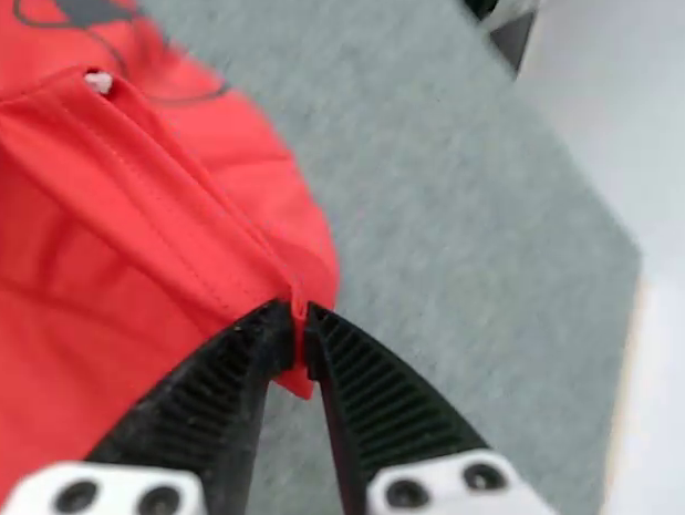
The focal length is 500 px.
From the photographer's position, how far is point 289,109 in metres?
0.31

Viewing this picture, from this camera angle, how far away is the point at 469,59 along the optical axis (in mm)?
420

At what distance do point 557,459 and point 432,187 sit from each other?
0.23m

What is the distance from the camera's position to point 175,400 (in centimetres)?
9.4

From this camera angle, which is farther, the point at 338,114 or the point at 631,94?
the point at 631,94

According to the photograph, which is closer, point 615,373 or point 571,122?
point 615,373

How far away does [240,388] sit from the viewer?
0.328 ft

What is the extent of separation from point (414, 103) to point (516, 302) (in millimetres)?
175

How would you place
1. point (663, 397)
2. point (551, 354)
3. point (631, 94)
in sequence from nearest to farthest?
point (551, 354) → point (663, 397) → point (631, 94)

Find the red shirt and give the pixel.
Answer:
[107,278]

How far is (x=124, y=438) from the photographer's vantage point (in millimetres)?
85

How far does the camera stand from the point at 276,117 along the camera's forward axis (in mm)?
307

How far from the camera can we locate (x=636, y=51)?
69.6 centimetres

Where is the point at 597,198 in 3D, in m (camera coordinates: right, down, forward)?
(0.246, -0.057, 0.492)

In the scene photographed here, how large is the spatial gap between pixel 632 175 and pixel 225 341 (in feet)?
2.10

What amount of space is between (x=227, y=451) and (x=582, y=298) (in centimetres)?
43.5

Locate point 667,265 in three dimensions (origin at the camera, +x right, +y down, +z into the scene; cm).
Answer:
(34.5, 0.8, 54.1)

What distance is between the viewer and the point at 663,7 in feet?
2.29
